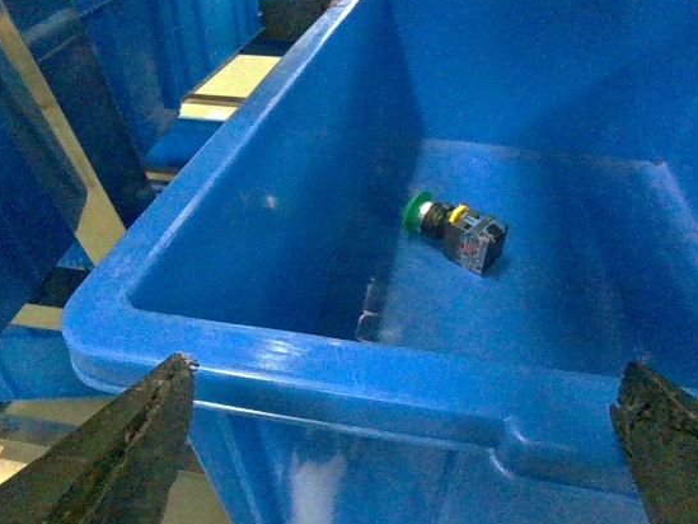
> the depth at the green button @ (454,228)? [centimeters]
38.6 cm
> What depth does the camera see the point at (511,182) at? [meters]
0.503 m
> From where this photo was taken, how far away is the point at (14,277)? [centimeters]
35.2 cm
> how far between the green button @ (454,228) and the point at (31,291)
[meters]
0.314 m
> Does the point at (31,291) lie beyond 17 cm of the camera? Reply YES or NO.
YES
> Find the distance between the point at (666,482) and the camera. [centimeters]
8.6 cm
